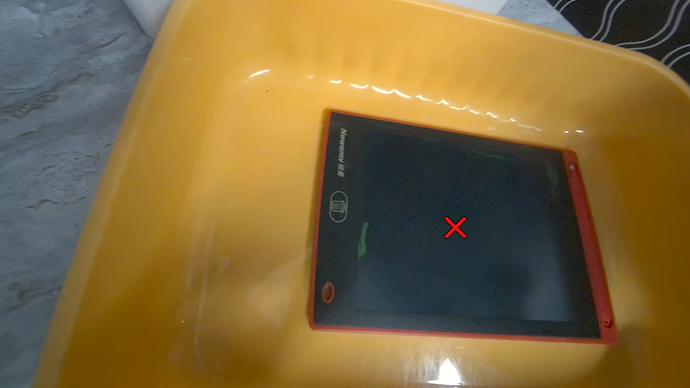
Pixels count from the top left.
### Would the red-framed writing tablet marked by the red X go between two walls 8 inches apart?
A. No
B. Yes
B

